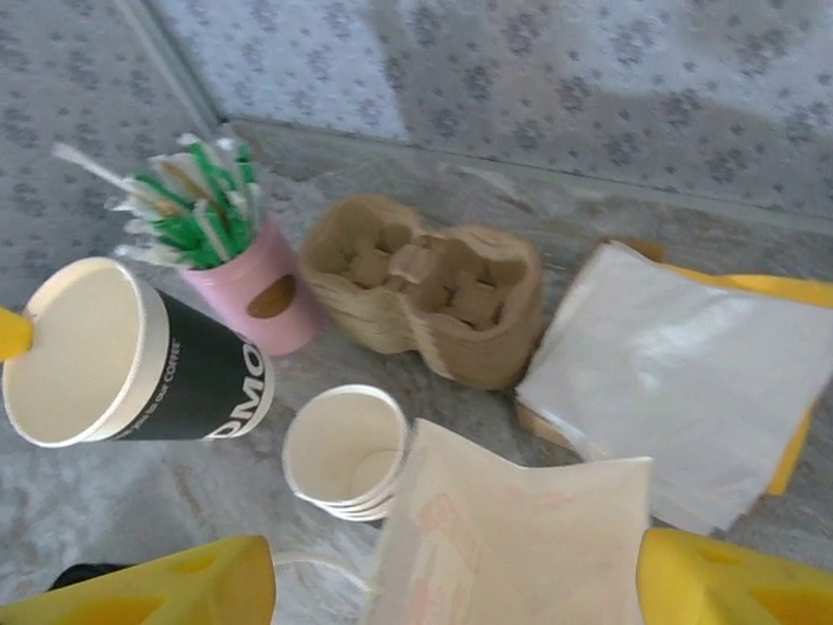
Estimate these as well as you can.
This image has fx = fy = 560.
What distance is the cup at (120, 324) from the robot's fingertips? Reply in plain English. -> The separation between the fingertips and the cup at (120, 324) measures 27.1 centimeters.
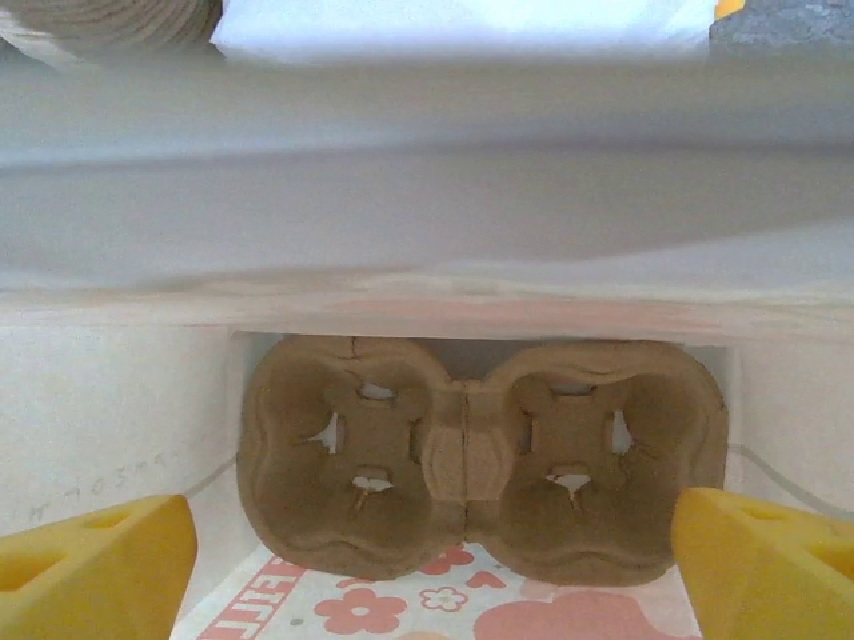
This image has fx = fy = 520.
What distance is the brown pulp cup carrier from the robot's fingertips? Reply in plain English. -> The separation between the fingertips and the brown pulp cup carrier measures 13.0 centimeters.
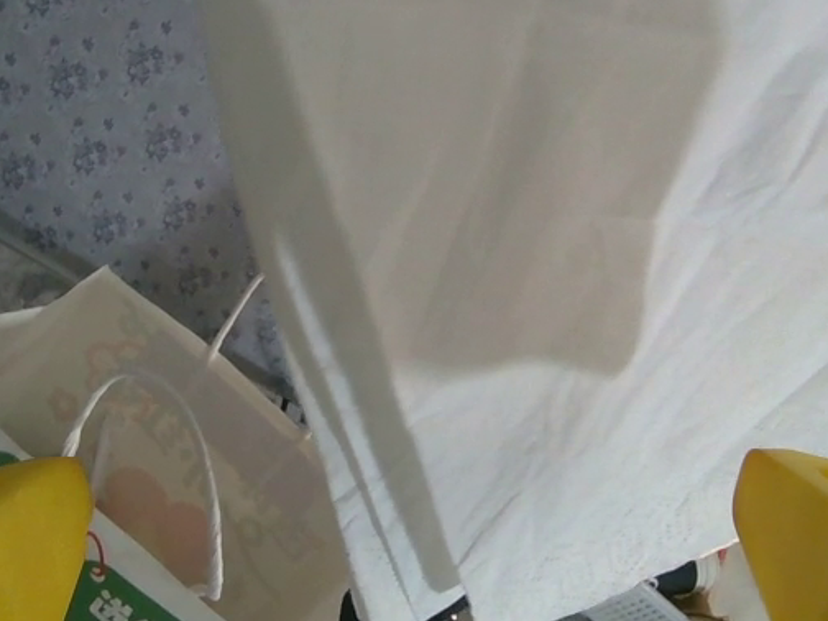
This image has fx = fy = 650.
What distance is the white bag at (27, 365) from the robot's fingertips? Reply in plain English. -> The separation between the fingertips and the white bag at (27, 365) measures 32.9 centimeters.
